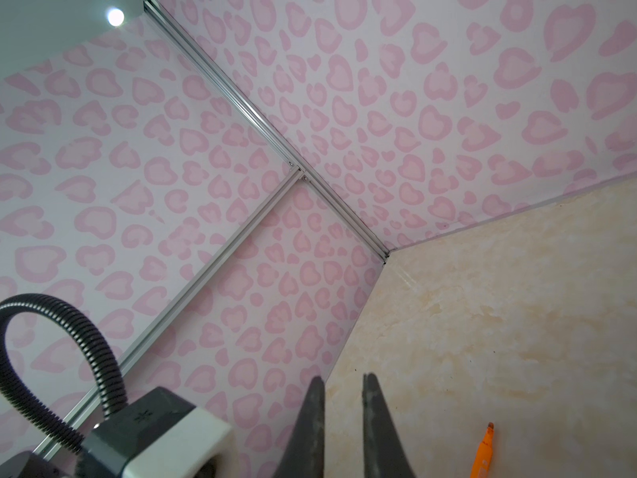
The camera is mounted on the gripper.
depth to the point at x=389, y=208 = 792 mm
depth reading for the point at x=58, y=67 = 662 mm
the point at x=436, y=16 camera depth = 435 mm
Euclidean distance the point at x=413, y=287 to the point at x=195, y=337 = 536 mm
